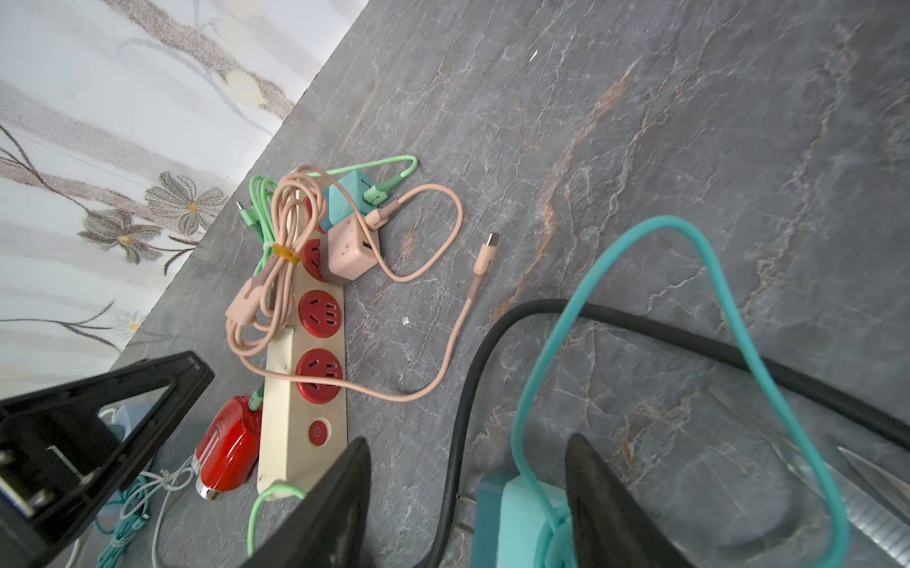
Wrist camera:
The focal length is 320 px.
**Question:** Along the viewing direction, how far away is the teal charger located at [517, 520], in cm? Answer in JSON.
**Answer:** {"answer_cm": 13.2}

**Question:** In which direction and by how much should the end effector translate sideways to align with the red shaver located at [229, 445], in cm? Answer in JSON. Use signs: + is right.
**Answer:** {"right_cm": -19.4}

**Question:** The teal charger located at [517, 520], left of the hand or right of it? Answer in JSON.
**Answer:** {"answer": "right"}

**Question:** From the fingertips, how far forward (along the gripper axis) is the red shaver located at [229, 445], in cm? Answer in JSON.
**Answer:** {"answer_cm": 11.3}

